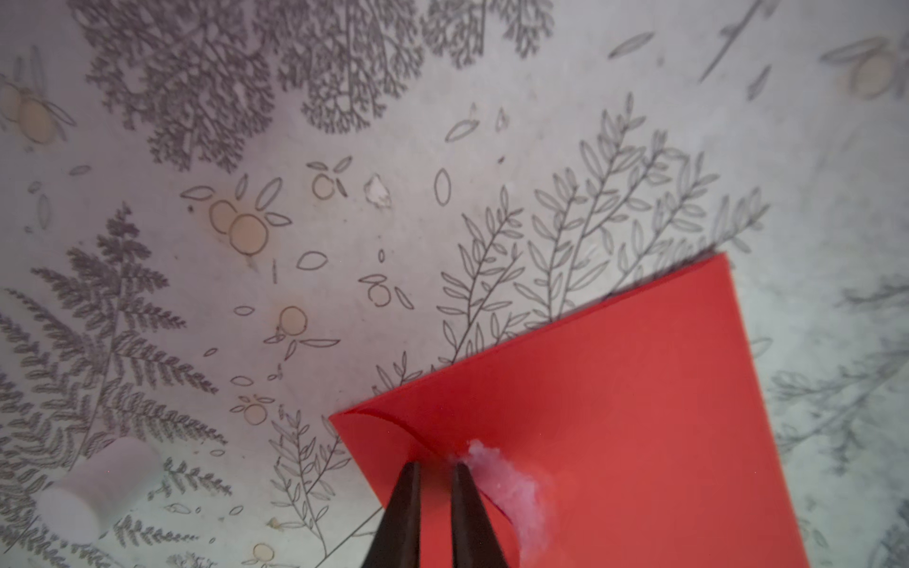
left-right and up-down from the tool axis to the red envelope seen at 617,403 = 44 mm to the right / 29 mm up.
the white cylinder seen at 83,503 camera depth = 87 mm.
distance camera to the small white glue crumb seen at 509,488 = 90 mm.
